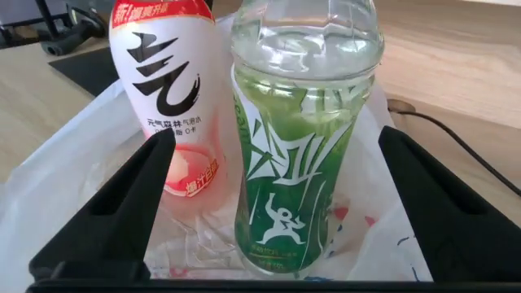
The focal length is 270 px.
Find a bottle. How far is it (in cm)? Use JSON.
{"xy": [164, 36], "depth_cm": 13.6}
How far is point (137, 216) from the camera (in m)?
0.082
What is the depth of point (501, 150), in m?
0.329
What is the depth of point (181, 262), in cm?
20.3
